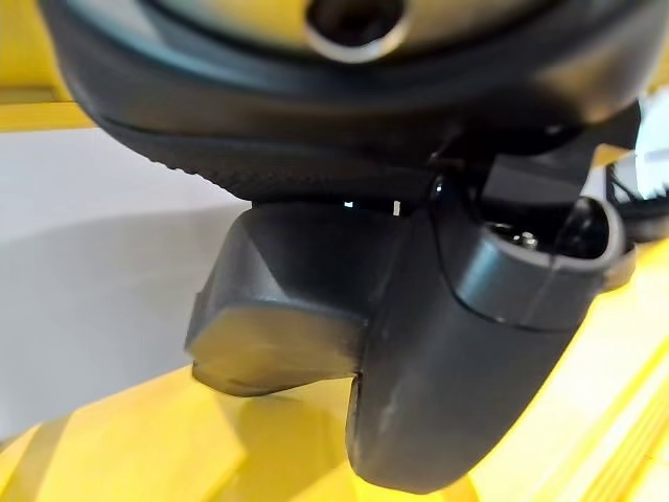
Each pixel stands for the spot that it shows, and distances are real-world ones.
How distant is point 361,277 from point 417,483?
0.07 m

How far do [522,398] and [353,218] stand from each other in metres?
0.06

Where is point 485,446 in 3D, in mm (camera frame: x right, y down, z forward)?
(35, 47, 83)

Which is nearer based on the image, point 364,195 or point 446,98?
point 446,98

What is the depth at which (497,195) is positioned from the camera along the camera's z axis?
0.06 m

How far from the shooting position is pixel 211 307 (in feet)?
0.32

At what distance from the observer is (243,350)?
110 millimetres

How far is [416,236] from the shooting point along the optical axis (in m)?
0.07

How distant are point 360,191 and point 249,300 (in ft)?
0.14

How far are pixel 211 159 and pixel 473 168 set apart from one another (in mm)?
53

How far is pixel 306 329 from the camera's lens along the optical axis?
9.1 centimetres

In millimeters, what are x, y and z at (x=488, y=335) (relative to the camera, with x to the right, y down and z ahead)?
(29, 15, 66)

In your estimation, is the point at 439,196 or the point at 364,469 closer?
the point at 439,196

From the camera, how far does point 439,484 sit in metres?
0.10

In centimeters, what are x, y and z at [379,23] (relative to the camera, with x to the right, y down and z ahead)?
(0.4, -3.3, 4.4)

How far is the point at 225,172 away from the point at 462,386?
0.07m

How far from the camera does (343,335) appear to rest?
3.54 inches

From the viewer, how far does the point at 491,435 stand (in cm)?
8.0

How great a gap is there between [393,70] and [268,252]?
0.06 m

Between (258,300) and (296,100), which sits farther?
(258,300)

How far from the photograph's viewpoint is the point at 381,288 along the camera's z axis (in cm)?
8.6
